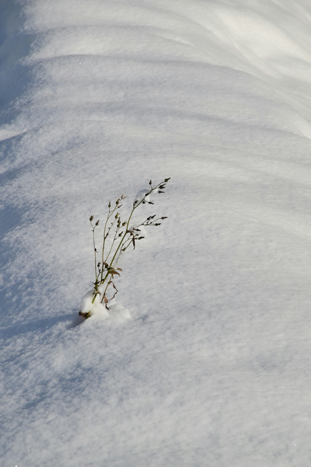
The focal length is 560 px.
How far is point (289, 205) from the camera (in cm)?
118.3
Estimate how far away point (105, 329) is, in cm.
87.3
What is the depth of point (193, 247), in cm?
103.7
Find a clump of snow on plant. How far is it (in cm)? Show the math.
Pixel: (101, 309)
Edge pixels: (81, 299), (130, 317)
Apparent size = √((130 − 81)² + (317 − 299)²) = 52 px
Actual size ≈ 8.2 cm
Depth = focal length × actual size / apparent size = 560 × 8.2 / 52 = 88.3 cm
